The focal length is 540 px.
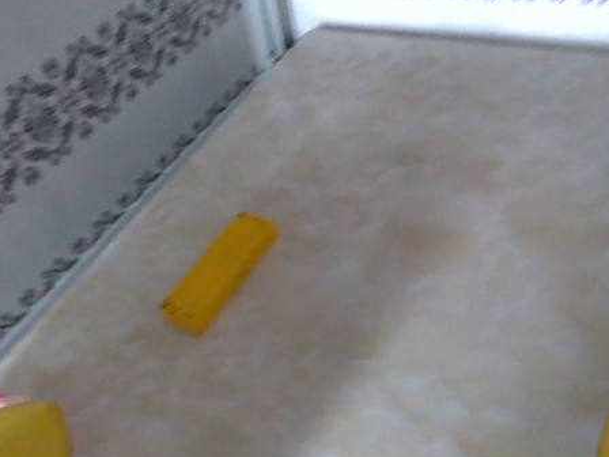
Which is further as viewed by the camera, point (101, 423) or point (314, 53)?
point (314, 53)

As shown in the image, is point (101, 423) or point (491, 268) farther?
point (491, 268)

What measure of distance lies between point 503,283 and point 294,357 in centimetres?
13.2

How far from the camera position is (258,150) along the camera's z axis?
0.45 metres

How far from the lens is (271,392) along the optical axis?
0.957ft

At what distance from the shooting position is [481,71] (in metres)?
0.48

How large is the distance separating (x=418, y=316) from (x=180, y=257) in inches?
6.71

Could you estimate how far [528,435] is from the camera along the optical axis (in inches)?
9.86

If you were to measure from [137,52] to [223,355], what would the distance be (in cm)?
29.7

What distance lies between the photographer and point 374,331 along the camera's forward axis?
1.012 ft

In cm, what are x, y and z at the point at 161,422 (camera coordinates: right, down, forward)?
(-7.8, 10.5, 29.0)

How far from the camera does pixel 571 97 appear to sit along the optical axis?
17.09 inches

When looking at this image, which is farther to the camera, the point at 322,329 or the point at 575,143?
the point at 575,143

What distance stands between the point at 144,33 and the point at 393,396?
0.38m

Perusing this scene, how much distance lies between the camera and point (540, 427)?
0.25 meters

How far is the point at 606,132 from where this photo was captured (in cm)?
39.6

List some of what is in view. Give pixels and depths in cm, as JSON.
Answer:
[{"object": "yellow block", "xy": [218, 268], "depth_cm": 34.8}]

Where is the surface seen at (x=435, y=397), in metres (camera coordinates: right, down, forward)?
(0.068, 0.088, 0.273)
